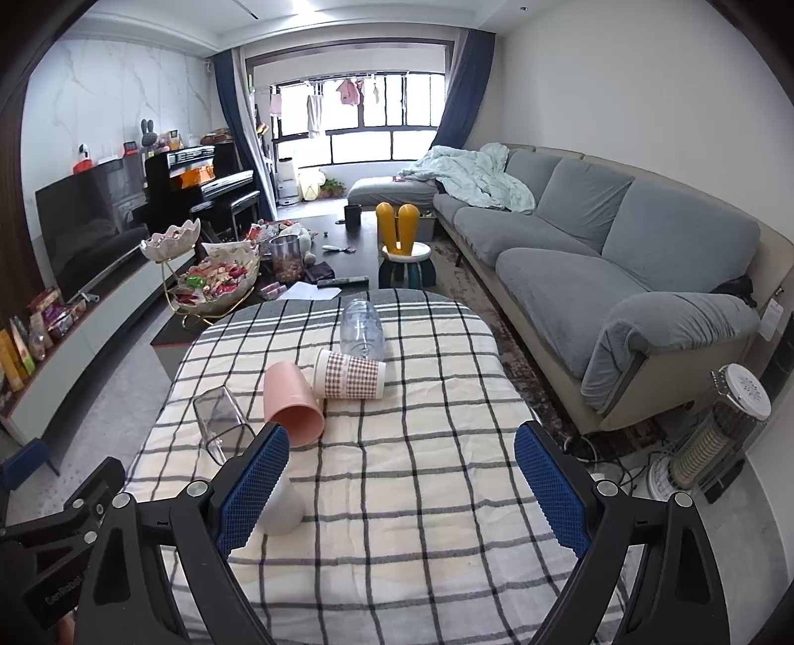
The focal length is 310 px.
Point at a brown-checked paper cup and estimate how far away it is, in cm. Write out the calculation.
Position in the image: (340, 375)
Edge pixels: (314, 373), (384, 379)
Size in the image = √((384 − 314)² + (379 − 373)²) = 70 px
True size ≈ 9.2 cm
Depth = focal length × true size ÷ size in the image = 310 × 9.2 ÷ 70 = 40.7 cm
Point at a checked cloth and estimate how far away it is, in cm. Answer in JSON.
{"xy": [423, 538], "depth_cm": 26.6}
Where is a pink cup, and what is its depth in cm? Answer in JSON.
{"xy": [291, 404], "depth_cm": 32.5}
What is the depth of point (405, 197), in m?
2.359
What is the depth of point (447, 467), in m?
0.336
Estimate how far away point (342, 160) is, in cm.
408.3
